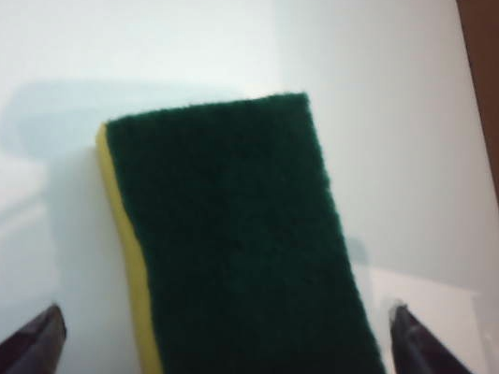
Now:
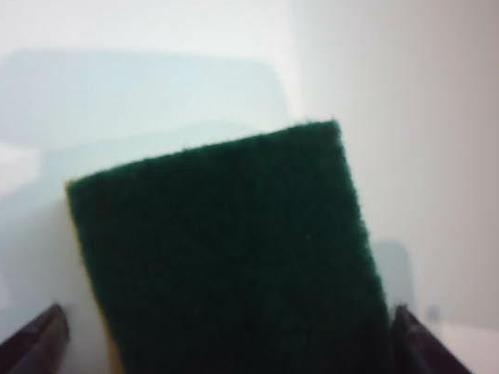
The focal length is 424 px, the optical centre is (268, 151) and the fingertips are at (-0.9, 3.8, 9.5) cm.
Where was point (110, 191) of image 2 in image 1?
[137, 130]
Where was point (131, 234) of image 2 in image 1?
[151, 161]
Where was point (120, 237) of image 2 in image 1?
[143, 163]
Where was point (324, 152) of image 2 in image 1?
[296, 116]
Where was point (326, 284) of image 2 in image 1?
[293, 212]
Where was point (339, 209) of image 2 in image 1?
[307, 160]
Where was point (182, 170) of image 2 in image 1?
[189, 120]
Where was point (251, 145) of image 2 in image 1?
[240, 106]
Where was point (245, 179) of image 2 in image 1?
[236, 132]
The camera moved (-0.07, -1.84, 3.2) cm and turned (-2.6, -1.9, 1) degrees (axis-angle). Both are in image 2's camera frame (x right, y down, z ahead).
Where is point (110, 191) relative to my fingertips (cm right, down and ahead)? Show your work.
In image 1: (137, 130)
Lens distortion: small
With the camera's turn undone = (137, 130) rotated by (2.6, 1.9, -1) degrees = (151, 113)
Parallax in y = 113 − 191 = -78 px
Pixels from centre = 113 − 151 = -38 px
Depth = (focal length × move down − pixels from centre × move ahead) ÷ parallax = (424 × (-1.84) − (-38) × 3.2) ÷ (-78) = (-780.16 − (-121.6)) ÷ (-78) = -658.56 ÷ (-78) = 8.4 cm
Right of the camera = (x − centre x) × depth ÷ focal length = (110 − 268) × 8.4 ÷ 424 = -3.1 cm
Down from the camera = (y − centre y) × depth ÷ focal length = (191 − 151) × 8.4 ÷ 424 = 0.8 cm
Offset = (right, down, depth) − fingertips = (-3.1, 0.8, 8.4) − (-0.9, 3.8, 9.5) = (-2.2, -3.0, -1.1) cm
Would closing now pinch that exact spot? no
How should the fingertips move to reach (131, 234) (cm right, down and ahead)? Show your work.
In image 1: (151, 161)
Lens distortion: small
With the camera's turn undone = (151, 161) rotated by (2.6, 1.9, -1) degrees = (166, 144)
Parallax in y = 144 − 234 = -90 px
Pixels from centre = 144 − 151 = -7 px
Depth = (focal length × move down − pixels from centre × move ahead) ÷ parallax = (424 × (-1.84) − (-7) × 3.2) ÷ (-90) = (-780.16 − (-22.4)) ÷ (-90) = -757.76 ÷ (-90) = 8.4 cm
Right of the camera = (x − centre x) × depth ÷ focal length = (131 − 268) × 8.4 ÷ 424 = -2.7 cm
Down from the camera = (y − centre y) × depth ÷ focal length = (234 − 151) × 8.4 ÷ 424 = 1.6 cm
Offset = (right, down, depth) − fingertips = (-2.7, 1.6, 8.4) − (-0.9, 3.8, 9.5) = (-1.8, -2.2, -1.1) cm
Would closing now pinch that exact spot? no
